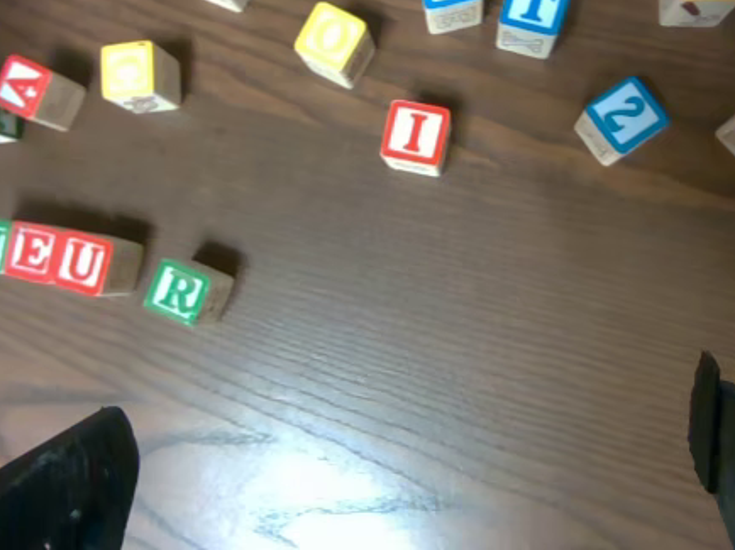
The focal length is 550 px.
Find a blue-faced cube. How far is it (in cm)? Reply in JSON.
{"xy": [624, 117], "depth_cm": 26.7}
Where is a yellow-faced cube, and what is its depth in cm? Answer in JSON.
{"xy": [143, 78], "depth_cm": 29.6}
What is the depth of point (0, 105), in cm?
30.8
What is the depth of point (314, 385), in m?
0.307
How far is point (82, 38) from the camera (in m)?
0.336
